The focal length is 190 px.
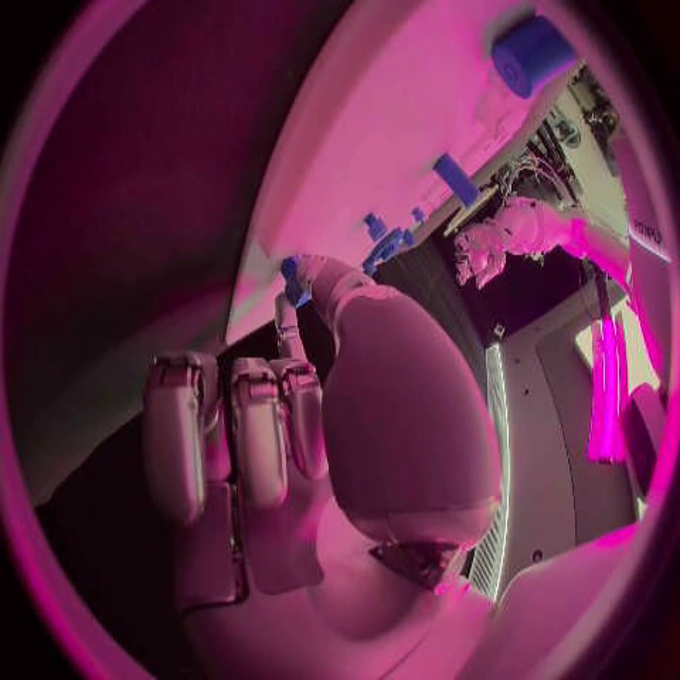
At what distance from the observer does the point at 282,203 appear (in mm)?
71

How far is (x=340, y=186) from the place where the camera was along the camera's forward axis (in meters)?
0.079

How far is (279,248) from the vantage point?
0.299ft

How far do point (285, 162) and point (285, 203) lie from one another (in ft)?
0.045

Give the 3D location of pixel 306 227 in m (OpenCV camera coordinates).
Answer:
(-0.014, -0.047, 0.092)

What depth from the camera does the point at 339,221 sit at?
11.2 centimetres

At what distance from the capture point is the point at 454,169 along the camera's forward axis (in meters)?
0.106

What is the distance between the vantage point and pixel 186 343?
0.121m

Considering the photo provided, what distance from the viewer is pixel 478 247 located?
1.093ft

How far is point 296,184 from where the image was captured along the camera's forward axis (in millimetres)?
64

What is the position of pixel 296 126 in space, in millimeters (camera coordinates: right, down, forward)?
(-13, -60, 50)

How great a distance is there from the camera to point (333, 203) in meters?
0.088

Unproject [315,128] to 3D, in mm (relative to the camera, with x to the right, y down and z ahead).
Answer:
(-6, -56, 49)
